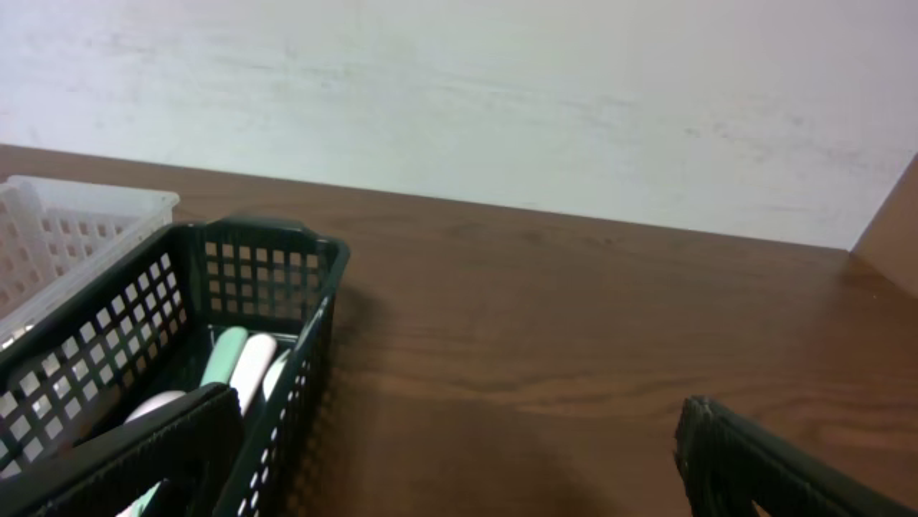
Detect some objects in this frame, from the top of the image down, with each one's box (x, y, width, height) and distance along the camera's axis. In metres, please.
white plastic basket: [0, 177, 179, 173]; 0.339 m
black plastic basket: [0, 218, 349, 298]; 0.294 m
light green utensil: [201, 326, 47, 60]; 0.327 m

